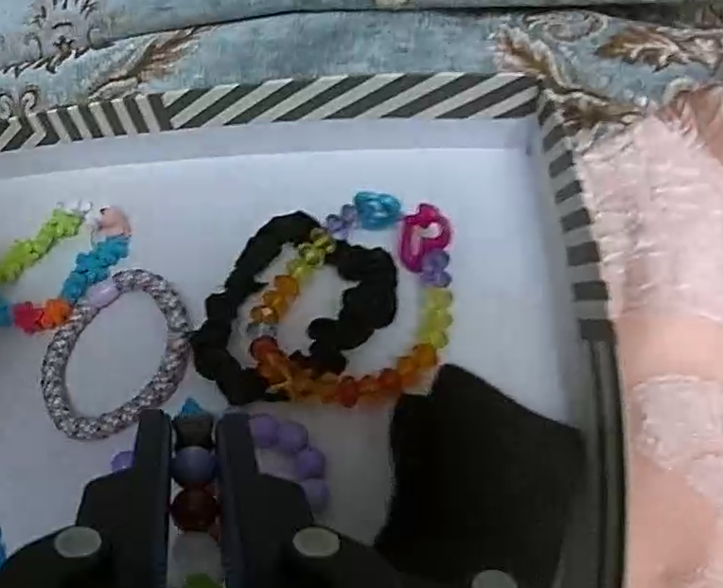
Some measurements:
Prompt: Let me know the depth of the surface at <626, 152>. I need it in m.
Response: 0.207

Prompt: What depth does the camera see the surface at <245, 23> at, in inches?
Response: 9.7

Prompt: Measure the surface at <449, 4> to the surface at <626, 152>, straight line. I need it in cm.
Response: 10.3

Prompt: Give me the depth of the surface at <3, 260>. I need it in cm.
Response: 20.8

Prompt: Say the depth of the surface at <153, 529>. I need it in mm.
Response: 81

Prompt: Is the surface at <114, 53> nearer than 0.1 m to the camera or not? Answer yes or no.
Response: No.

